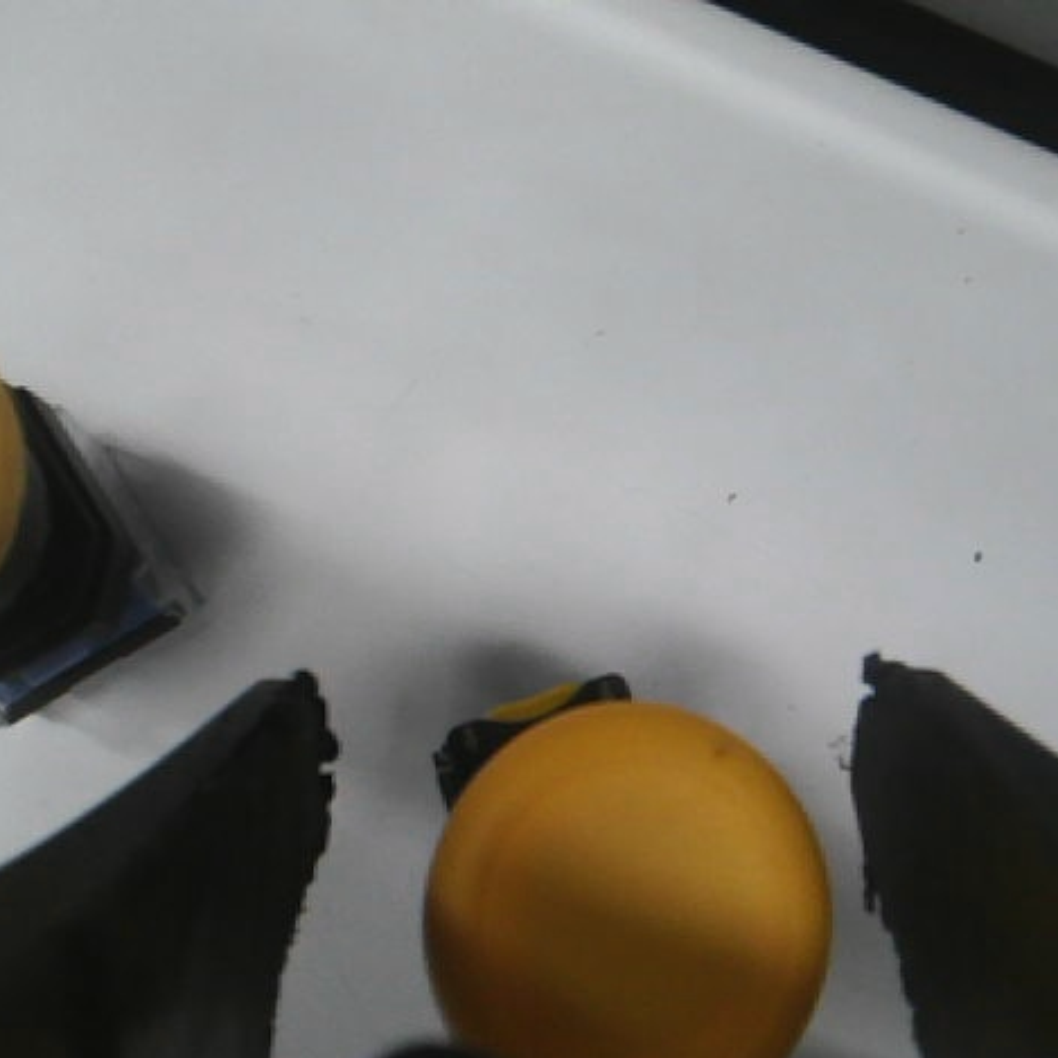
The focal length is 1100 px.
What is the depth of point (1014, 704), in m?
0.189
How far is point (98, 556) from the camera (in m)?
0.144
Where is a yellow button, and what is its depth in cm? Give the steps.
Pixel: (628, 894)
Endpoints: (429, 878), (829, 878)
Span in the image = 829 − 429 = 400 px
Actual span ≈ 3.8 cm
Depth = focal length × actual span ÷ span in the image = 1100 × 3.8 ÷ 400 = 10.4 cm
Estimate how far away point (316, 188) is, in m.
0.190
